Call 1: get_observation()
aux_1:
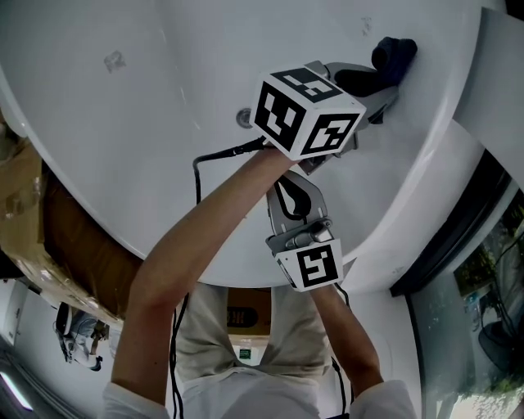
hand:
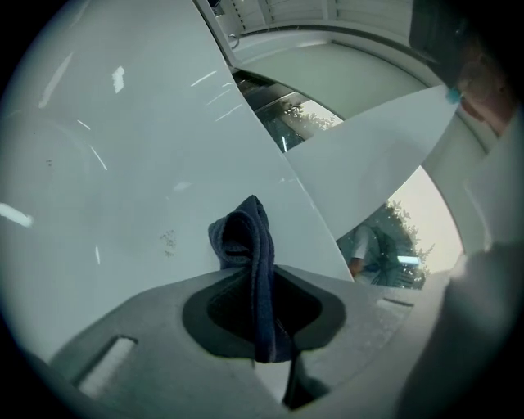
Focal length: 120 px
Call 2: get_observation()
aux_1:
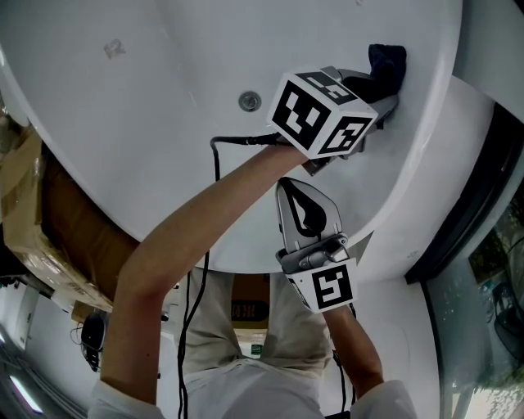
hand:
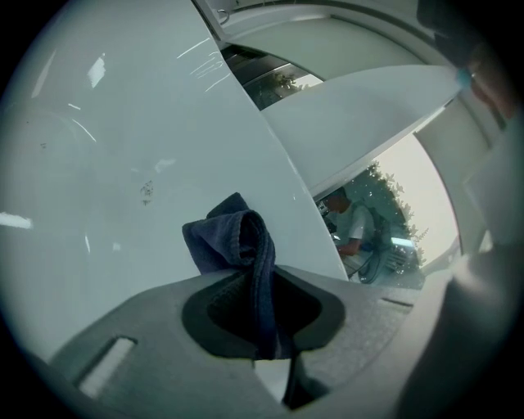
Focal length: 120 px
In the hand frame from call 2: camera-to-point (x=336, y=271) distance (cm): 9.6
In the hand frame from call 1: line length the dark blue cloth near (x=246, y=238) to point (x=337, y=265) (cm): 9.8
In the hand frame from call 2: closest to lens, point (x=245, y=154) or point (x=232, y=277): point (x=232, y=277)
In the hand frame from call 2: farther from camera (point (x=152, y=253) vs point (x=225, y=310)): point (x=152, y=253)
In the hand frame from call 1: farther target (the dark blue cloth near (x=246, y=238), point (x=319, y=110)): point (x=319, y=110)
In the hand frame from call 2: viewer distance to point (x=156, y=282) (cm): 13.9
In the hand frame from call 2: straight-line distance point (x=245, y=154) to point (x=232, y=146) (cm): 2.5
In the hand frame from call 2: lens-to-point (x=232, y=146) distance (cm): 14.2
